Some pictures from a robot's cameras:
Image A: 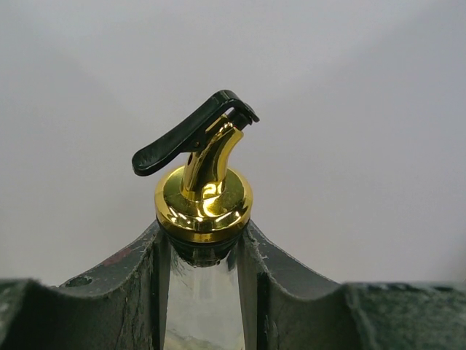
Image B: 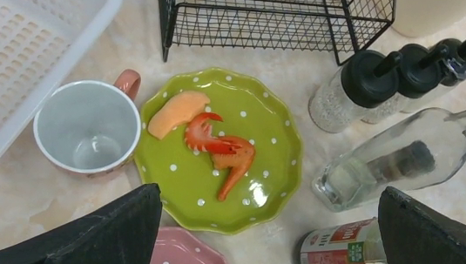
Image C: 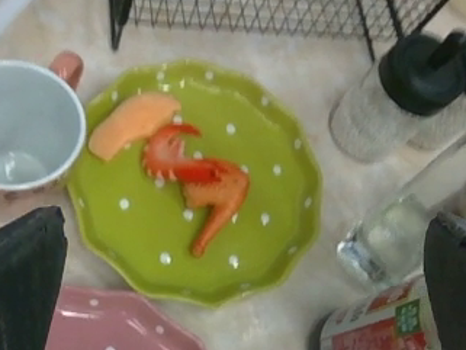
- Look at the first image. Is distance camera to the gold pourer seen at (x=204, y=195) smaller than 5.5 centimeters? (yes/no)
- no
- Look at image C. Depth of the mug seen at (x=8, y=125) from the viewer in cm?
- 41.4 centimeters
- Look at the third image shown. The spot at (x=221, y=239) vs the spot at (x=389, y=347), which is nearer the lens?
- the spot at (x=389, y=347)
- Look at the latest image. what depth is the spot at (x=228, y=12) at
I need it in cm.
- 55.7 centimeters
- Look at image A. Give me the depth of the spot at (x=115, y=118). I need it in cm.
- 46.8 centimeters
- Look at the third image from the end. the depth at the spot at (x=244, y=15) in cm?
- 42.6 centimeters
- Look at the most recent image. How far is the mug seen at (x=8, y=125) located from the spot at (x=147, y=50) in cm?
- 14.9 centimeters
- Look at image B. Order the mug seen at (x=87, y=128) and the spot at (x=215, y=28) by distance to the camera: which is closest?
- the mug seen at (x=87, y=128)
